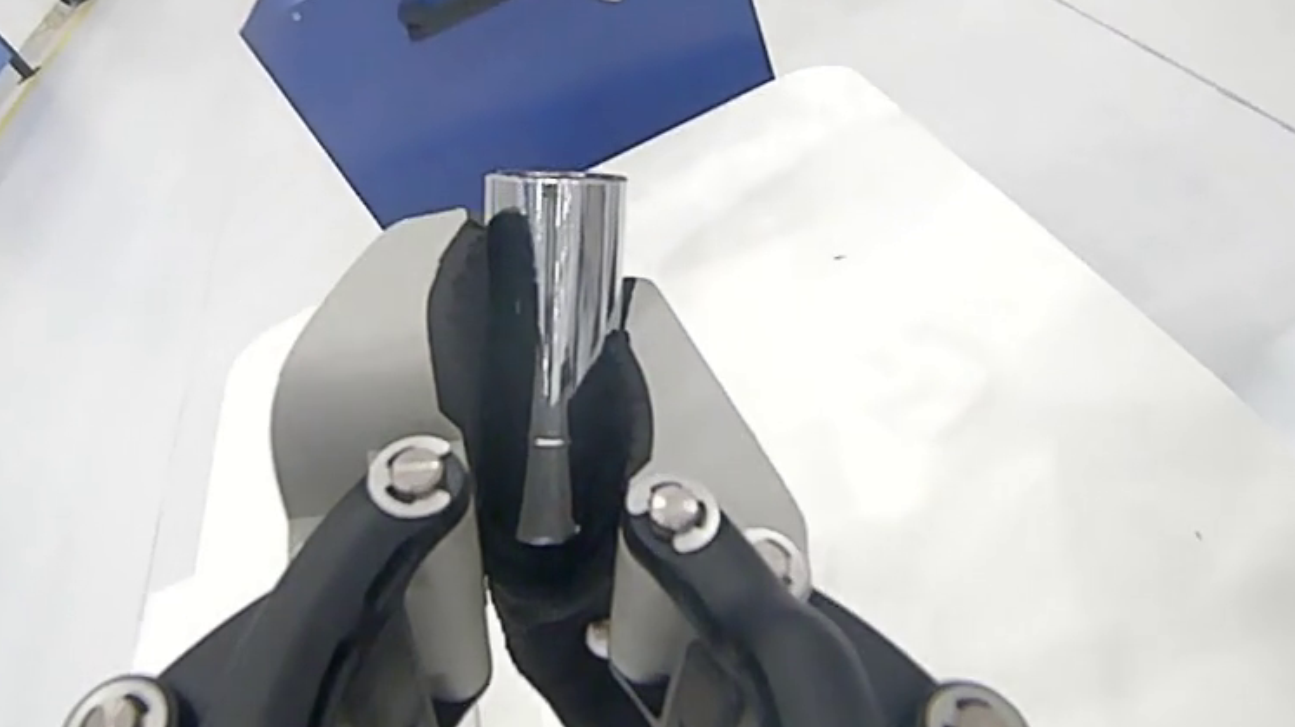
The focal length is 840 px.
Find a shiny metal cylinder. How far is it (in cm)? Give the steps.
Position in the image: (575, 214)
Opposite edges: (553, 174), (553, 542)
Span in the image = 542 - 174 = 368 px
True span ~ 4.9 cm
Depth = focal length * true span / span in the image = 840 * 4.9 / 368 = 11.2 cm
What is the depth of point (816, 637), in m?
0.076
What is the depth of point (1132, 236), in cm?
118.8
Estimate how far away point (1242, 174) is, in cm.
118.1
